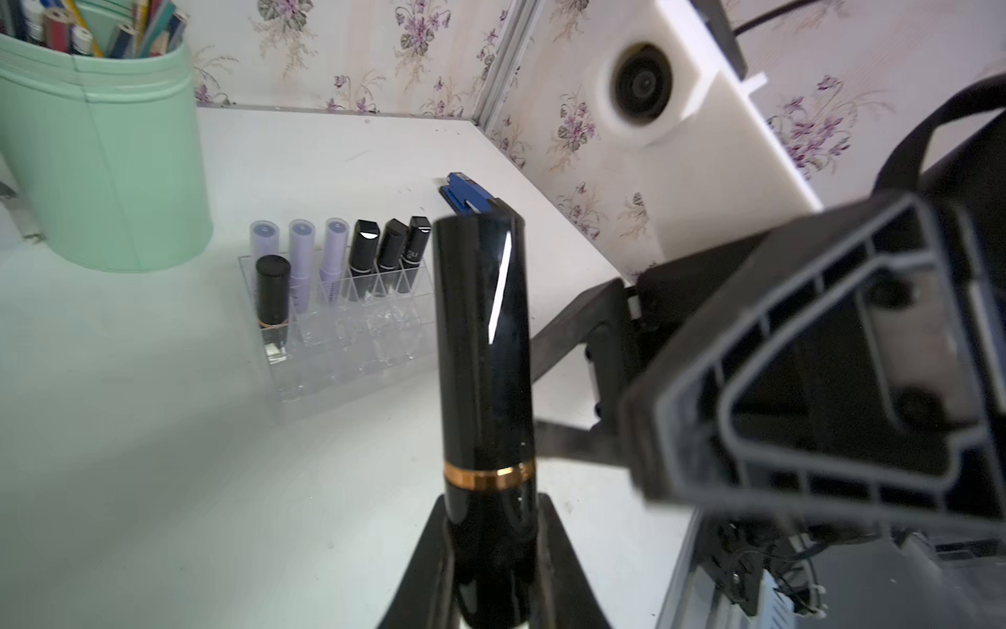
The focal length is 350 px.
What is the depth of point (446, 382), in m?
0.068
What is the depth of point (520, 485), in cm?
6.8
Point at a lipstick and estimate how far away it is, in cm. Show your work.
Pixel: (498, 546)
Endpoints: (442, 422), (532, 418)
Size in pixels = sqrt((532 - 442)^2 + (422 - 418)^2) = 90 px
True size: about 1.8 cm
Depth = focal length * true size / size in pixels = 350 * 1.8 / 90 = 7.0 cm
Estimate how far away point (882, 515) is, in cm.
6.4
